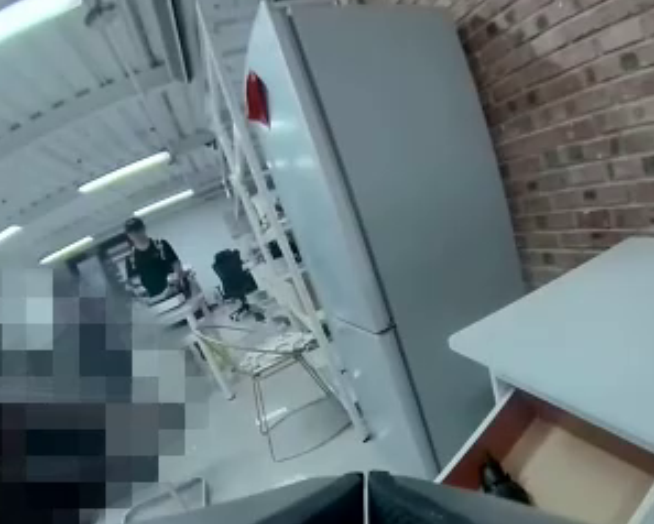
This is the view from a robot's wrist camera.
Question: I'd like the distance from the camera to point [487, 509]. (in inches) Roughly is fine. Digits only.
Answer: 3

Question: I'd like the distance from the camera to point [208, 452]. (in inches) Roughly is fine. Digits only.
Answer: 68

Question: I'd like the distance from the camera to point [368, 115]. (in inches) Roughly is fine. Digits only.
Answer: 31

